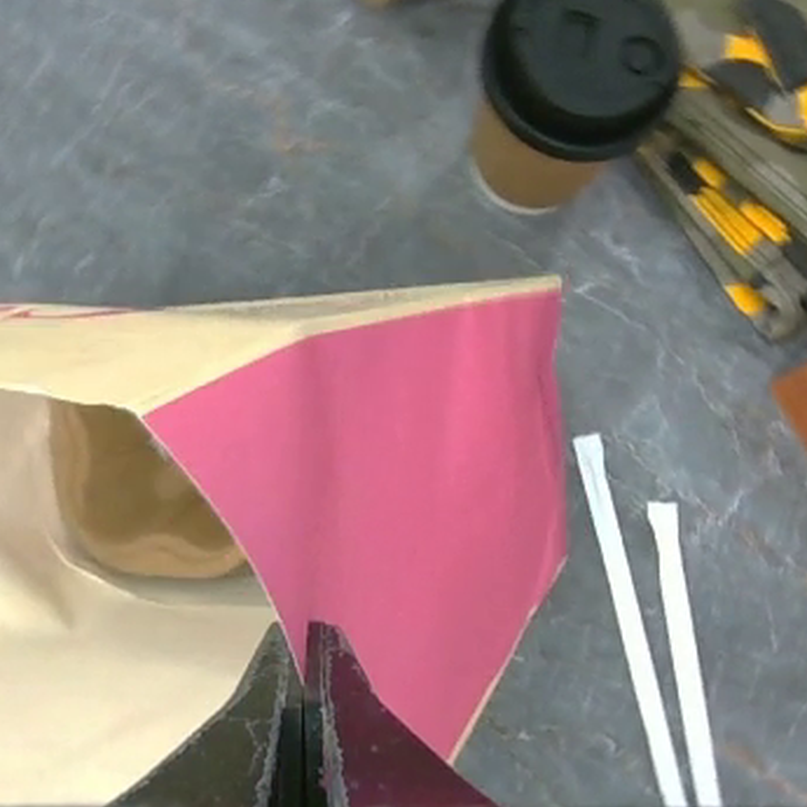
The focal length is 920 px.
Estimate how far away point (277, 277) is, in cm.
47.1
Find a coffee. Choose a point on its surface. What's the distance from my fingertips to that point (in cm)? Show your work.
Where the fingertips would meet: pixel (306, 647), depth ≈ 14.9 cm
Coffee: pixel (581, 73), depth ≈ 38.1 cm
Forward = object depth − fingertip depth = 38.1 − 14.9 = 23.2 cm
Right of the fingertips ≈ 11.2 cm
Down from the fingertips ≈ -20.7 cm
Distance = √(forward² + right² + down²) = √(23.2² + 11.2² + (-20.7)²) = 33.0 cm
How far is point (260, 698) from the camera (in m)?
0.11
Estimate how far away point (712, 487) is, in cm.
47.1
